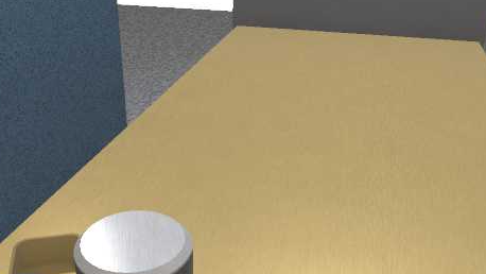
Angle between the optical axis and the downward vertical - 65 degrees
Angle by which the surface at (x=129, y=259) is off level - 0 degrees
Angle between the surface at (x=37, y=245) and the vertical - 0 degrees
